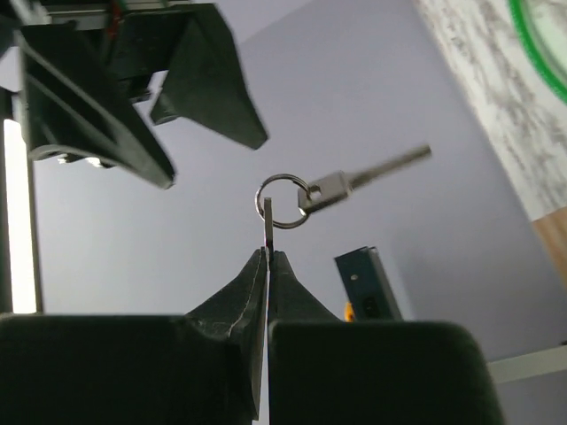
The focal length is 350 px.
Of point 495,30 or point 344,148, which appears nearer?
point 495,30

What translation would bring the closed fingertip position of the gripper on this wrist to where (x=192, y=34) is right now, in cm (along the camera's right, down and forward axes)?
(-4.3, -11.6, 3.5)

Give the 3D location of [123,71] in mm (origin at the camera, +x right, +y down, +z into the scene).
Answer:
(-91, -82, 194)

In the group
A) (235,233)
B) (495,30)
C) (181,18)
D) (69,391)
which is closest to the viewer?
(69,391)

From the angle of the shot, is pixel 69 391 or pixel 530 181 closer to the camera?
pixel 69 391

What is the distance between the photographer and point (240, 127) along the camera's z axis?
0.186 m

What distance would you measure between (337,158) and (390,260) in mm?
252

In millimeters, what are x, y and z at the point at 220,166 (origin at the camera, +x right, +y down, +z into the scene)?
(-166, -126, 879)

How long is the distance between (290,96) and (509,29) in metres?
0.495

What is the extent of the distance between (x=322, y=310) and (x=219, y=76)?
143 millimetres

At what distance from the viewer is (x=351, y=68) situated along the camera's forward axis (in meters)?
0.810

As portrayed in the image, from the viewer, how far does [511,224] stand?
657 millimetres

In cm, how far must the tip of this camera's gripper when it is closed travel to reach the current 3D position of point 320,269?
61.4

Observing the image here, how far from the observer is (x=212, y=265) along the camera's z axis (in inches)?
33.36

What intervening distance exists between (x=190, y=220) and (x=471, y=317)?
2.180 ft

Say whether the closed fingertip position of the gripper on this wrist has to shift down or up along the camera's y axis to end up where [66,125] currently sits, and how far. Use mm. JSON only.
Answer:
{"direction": "up", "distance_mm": 66}

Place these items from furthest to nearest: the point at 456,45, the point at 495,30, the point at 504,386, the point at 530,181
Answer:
the point at 456,45
the point at 504,386
the point at 530,181
the point at 495,30

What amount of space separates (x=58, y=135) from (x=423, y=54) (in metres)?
0.790

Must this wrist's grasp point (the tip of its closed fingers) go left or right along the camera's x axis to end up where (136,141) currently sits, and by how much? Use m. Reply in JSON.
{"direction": "left", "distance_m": 0.055}

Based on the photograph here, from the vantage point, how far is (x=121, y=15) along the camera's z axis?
0.159 m

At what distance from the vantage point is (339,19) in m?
0.841

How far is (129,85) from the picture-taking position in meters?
0.218

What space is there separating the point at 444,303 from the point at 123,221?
82.9cm

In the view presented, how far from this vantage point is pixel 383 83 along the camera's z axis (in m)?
0.780

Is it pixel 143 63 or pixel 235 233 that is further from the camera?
pixel 235 233

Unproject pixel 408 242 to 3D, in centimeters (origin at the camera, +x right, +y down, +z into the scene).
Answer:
(25.1, 5.2, 70.6)

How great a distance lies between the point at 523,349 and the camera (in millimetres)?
616
